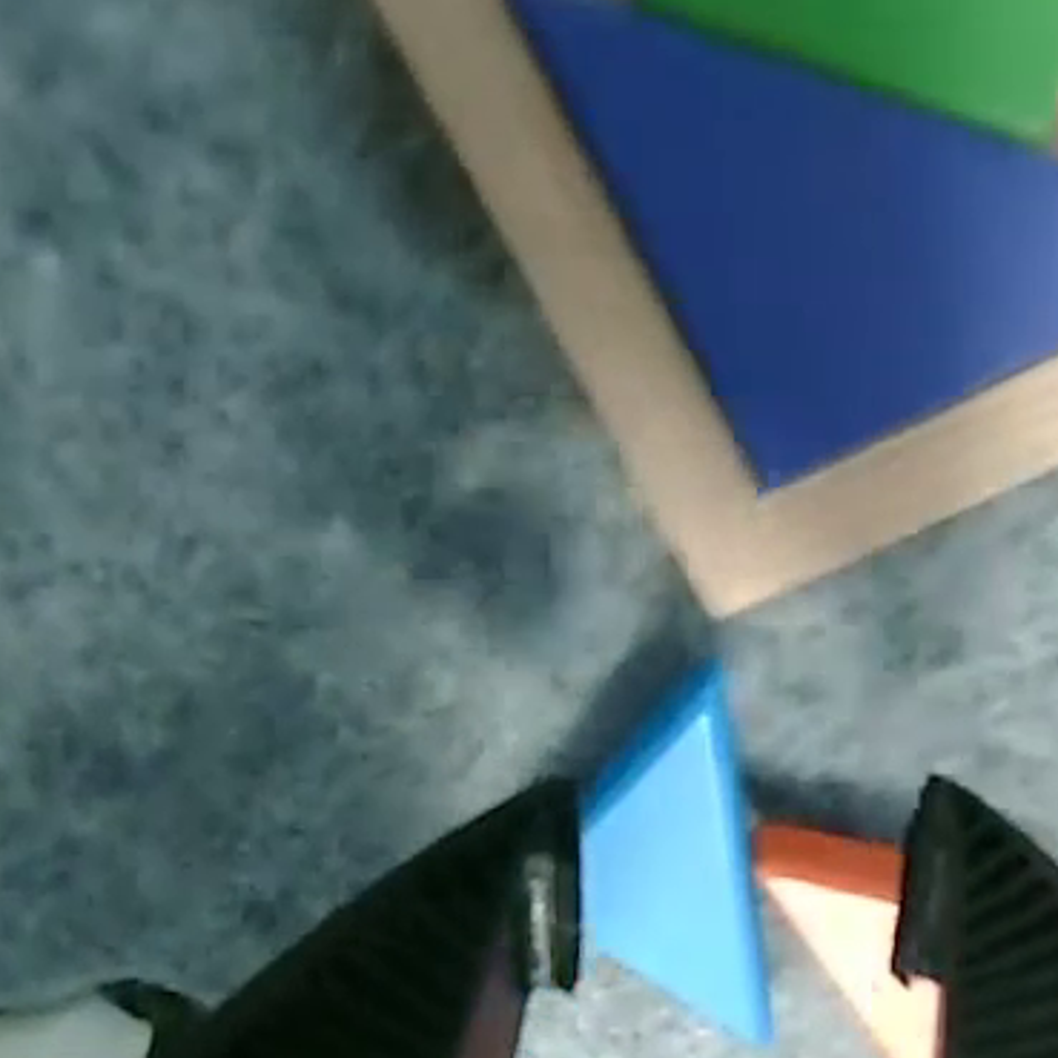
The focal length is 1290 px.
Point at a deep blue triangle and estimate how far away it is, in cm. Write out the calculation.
Location: (861, 256)
Endpoints: (756, 469), (888, 100)
Size in the image = sqrt((888 - 756)^2 + (469 - 100)^2) = 392 px
Real size: about 3.3 cm
Depth = focal length * real size / size in the image = 1290 * 3.3 / 392 = 10.9 cm
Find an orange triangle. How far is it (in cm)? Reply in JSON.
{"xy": [835, 887], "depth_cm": 13.6}
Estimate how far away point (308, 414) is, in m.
0.124
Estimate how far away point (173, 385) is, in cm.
12.3
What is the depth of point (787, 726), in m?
0.138
